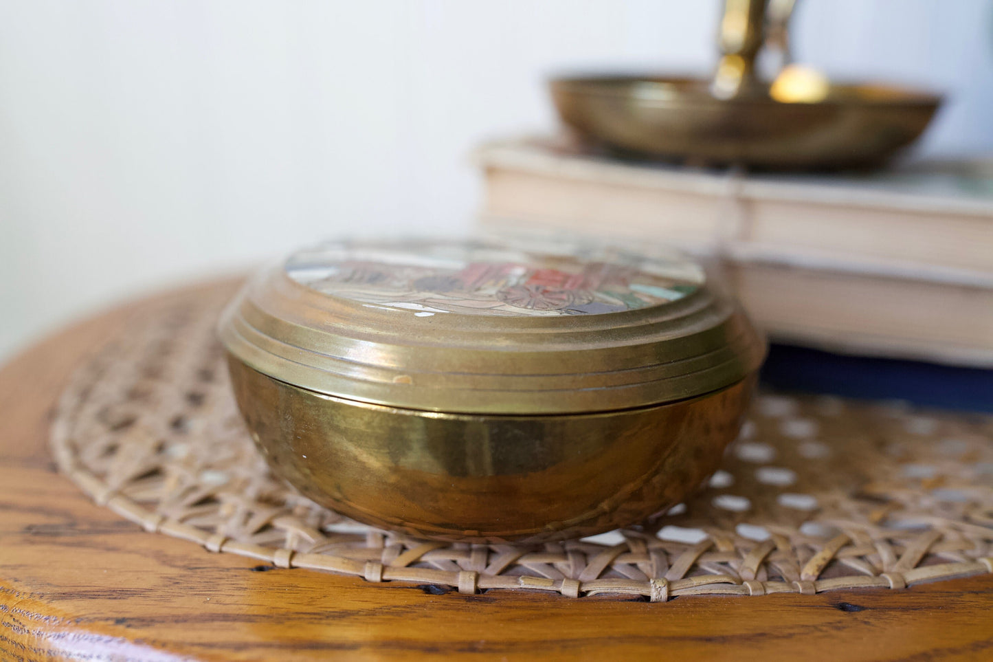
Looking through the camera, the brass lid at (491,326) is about 10.1 inches away.
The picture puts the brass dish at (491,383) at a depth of 9.6 inches.
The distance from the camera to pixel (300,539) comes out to 11.2 inches.
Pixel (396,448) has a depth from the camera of 9.8 inches.
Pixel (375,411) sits 9.8 inches from the camera.
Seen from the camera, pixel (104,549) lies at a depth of 11.0 inches.
